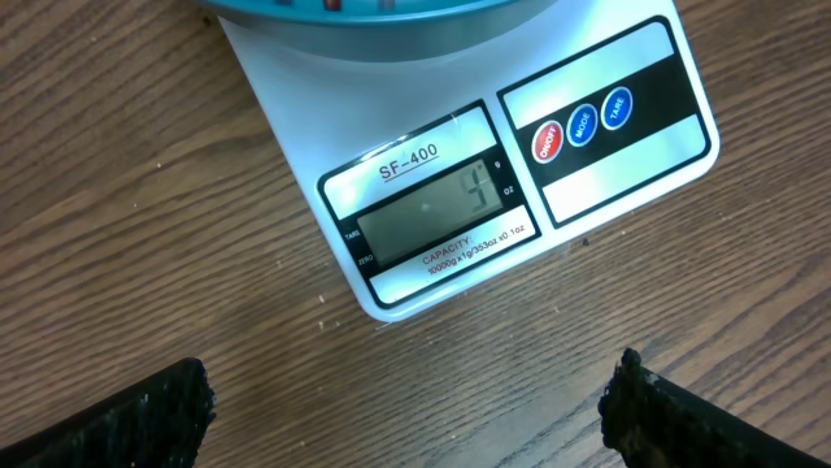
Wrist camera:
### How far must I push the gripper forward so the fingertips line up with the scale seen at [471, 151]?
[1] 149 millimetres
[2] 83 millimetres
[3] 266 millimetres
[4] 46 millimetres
2

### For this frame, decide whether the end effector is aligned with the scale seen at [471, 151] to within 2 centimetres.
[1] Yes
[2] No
2

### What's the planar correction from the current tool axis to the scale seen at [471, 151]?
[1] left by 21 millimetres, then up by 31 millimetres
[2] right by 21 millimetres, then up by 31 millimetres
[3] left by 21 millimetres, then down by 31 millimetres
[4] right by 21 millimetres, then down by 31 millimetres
2

